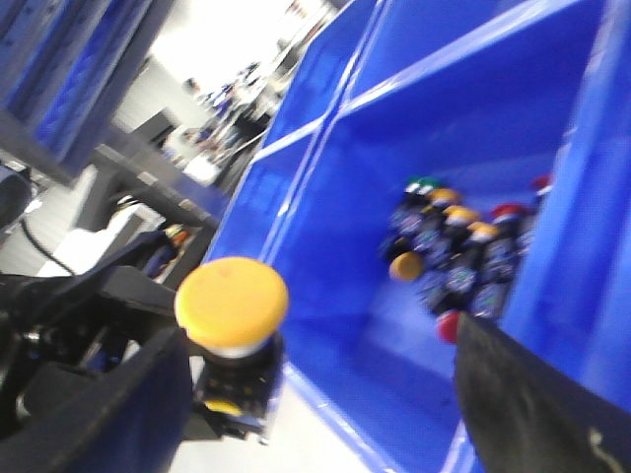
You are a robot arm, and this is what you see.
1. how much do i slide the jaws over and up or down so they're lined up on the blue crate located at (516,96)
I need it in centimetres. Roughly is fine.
Right: 17 cm / up: 3 cm.
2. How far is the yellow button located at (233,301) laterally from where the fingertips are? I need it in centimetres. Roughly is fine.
Left: 3 cm.
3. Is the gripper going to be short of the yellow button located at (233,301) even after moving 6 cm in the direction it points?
Nope.
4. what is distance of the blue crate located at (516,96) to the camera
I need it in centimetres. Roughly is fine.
43 cm.
